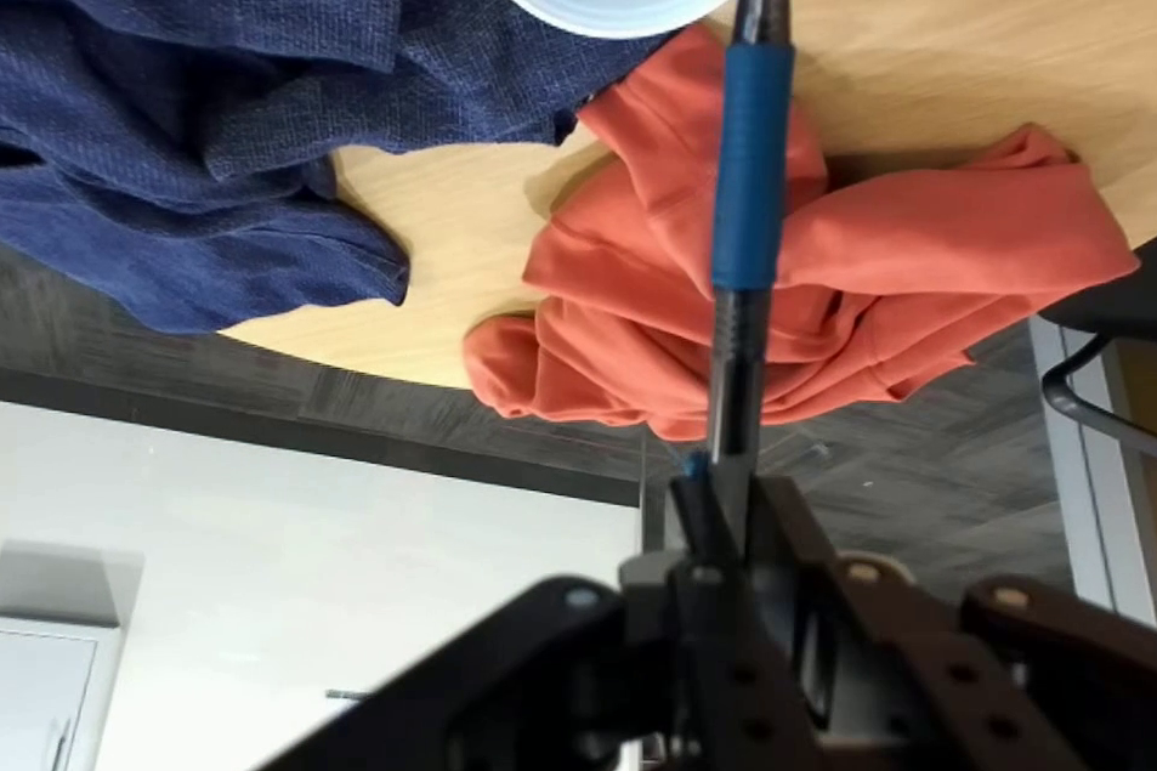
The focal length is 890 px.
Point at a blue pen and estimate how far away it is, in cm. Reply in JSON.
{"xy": [758, 80], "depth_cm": 15.0}
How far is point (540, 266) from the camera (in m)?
0.611
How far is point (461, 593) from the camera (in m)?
3.070
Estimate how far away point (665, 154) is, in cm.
50.1
